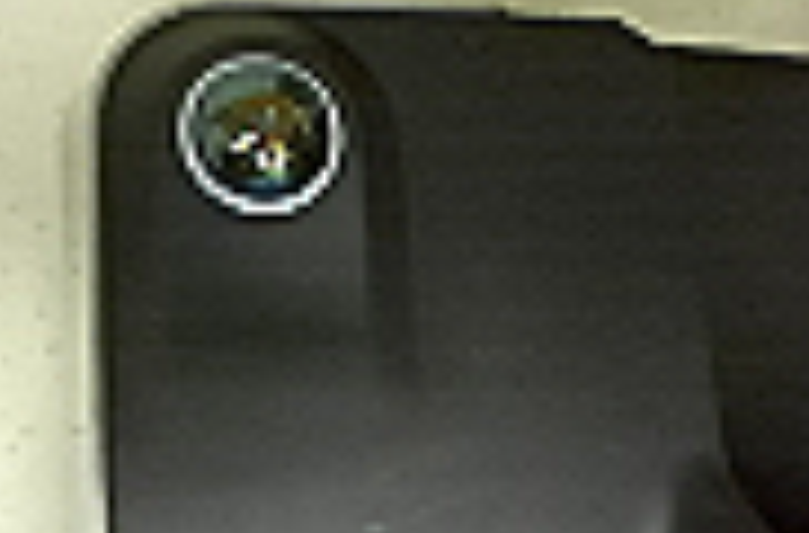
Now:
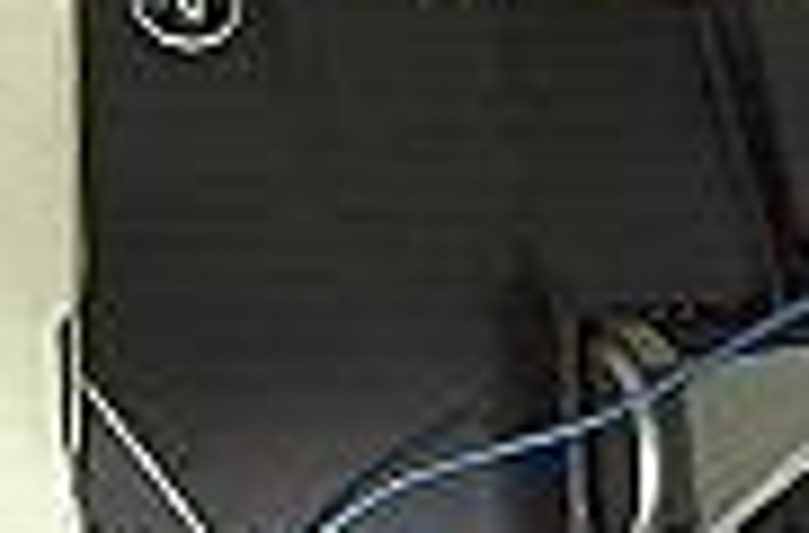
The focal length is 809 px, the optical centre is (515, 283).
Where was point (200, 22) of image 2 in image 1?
[282, 171]
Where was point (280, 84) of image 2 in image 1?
[393, 253]
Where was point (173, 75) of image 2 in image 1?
[241, 250]
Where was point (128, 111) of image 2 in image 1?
[175, 309]
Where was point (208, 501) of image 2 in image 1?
out of view
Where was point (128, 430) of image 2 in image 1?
out of view
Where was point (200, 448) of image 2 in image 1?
out of view
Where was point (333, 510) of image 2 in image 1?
out of view
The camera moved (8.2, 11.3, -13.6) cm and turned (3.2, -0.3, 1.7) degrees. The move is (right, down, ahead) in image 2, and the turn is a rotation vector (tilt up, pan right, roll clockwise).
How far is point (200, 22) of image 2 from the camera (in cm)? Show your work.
Match in image 1: (282, 171)
Lens distortion: small
Corrected for the turn = (282, 171) rotated by (-3.2, 0.3, -1.7) degrees = (285, 224)
Shift in y = 224 - 22 = 202 px
Pixels from centre = 224 - 283 = -59 px
Depth = (focal length * move down - pixels from centre * move ahead) / shift = (809 * 11.3 - (-59) * (-13.6)) / 202 = (9141.7 - 802.4) / 202 = 8339.3 / 202 = 41.3 cm
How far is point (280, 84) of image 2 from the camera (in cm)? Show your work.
Match in image 1: (393, 253)
Lens distortion: small
Corrected for the turn = (393, 253) rotated by (-3.2, 0.3, -1.7) degrees = (397, 302)
Shift in y = 302 - 84 = 218 px
Pixels from centre = 302 - 283 = 19 px
Depth = (focal length * move down - pixels from centre * move ahead) / shift = (809 * 11.3 - 19 * (-13.6)) / 218 = (9141.7 - (-258.4)) / 218 = 9400.1 / 218 = 43.1 cm
